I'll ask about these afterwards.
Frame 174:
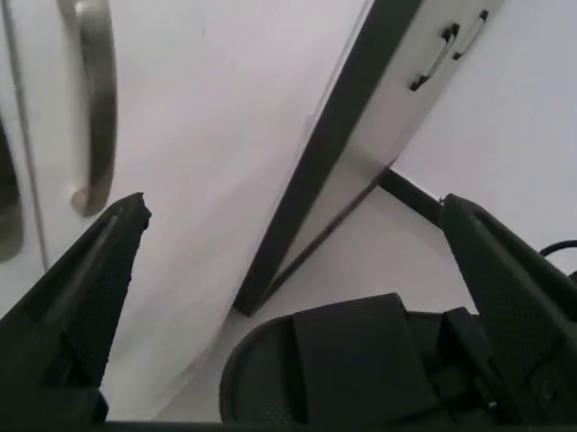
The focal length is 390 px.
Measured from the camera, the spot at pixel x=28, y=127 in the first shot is 6.6 inches away.
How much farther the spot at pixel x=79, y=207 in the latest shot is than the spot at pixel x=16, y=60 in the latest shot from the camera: 2.5 inches.
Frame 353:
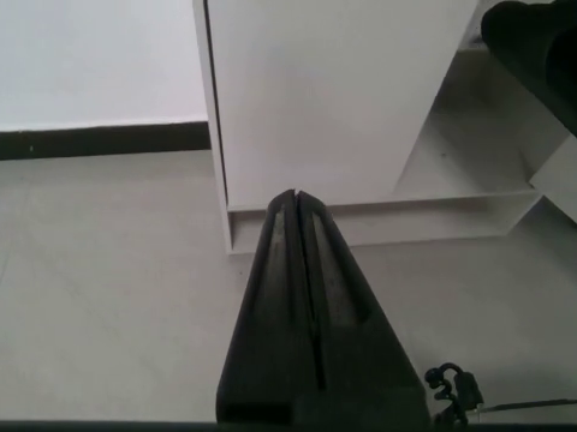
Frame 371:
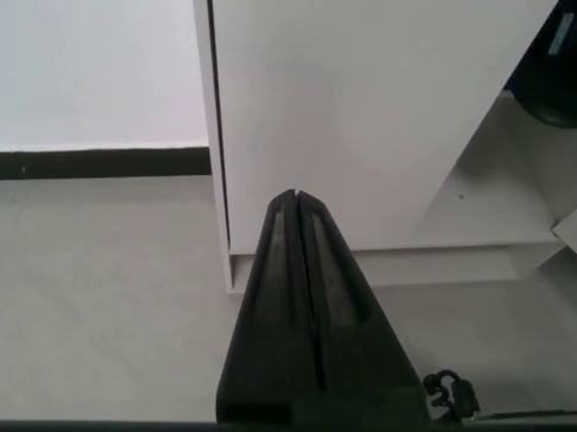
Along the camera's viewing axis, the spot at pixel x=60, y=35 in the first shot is 6.5 inches out.
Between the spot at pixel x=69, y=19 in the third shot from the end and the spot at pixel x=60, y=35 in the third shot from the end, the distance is 0.3 inches.
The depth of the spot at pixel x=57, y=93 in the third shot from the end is 6.8 inches.
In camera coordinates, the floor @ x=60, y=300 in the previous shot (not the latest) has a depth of 25.5 inches.
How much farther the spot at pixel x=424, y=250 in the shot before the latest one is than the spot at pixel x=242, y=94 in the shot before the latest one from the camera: 13.3 inches.
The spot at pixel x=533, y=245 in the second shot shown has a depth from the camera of 31.8 inches.
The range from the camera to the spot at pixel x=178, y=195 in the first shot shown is 12.7 inches.
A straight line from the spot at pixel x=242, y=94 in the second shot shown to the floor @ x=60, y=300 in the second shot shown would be 19.4 inches long.
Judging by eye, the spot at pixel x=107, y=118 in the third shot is 26.8 inches from the camera.
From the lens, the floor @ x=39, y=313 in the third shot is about 24.4 inches away.
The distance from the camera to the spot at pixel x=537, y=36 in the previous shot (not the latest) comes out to 14.9 inches.
